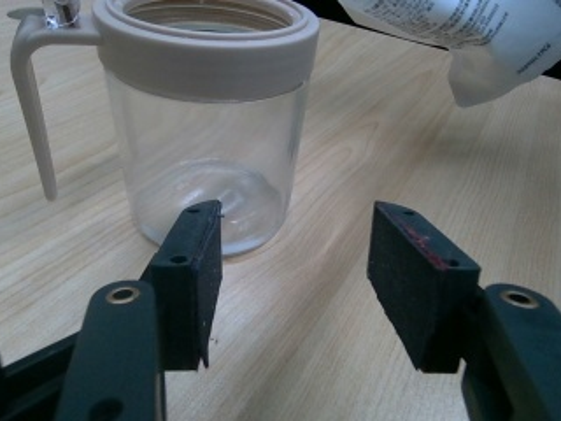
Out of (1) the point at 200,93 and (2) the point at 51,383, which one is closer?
(2) the point at 51,383

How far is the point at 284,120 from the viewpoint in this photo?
0.453ft

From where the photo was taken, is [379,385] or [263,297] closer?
[379,385]

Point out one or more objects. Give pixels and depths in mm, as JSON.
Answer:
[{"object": "jar", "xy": [204, 132], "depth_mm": 128}]

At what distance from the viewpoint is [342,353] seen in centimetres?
14.2

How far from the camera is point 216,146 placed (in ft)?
0.435

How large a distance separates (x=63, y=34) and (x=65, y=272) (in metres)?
0.092

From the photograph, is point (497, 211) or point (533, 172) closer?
point (497, 211)

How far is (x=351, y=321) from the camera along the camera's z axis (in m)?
0.153

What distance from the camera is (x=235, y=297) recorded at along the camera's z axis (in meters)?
0.154

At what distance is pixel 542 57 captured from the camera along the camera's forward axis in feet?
0.714

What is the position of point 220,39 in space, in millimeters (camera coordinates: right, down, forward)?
(-18, -50, 110)

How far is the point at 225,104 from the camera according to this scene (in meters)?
0.121

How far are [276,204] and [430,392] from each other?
92 mm

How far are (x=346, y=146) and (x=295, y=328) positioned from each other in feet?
0.472

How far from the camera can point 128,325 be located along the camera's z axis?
5.9 centimetres

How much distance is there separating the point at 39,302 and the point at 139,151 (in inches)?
2.75

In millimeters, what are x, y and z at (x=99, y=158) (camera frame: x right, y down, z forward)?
(-105, -30, 213)
